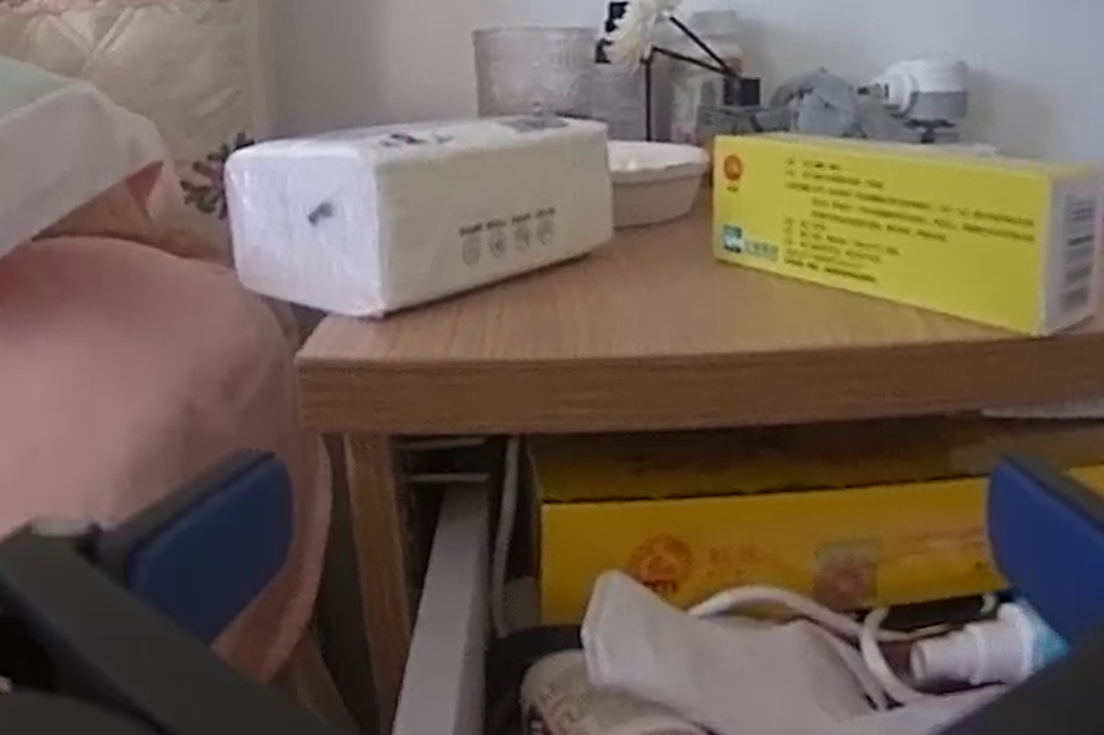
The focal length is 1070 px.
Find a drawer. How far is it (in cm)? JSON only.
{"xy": [439, 714], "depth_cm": 25.6}
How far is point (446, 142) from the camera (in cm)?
37.7
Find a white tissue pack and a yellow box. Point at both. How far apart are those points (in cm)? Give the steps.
White tissue pack: pixel (358, 223), depth ≈ 35.3 cm
Yellow box: pixel (945, 230), depth ≈ 35.5 cm
Gap across the image ≈ 19.9 cm
Depth gap = 35.5 - 35.3 = 0.2 cm
Distance = √(gap across the image² + depth gap²) = √(19.9² + 0.2²) = 19.9 cm
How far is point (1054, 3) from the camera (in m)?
0.794
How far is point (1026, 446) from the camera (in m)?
0.396
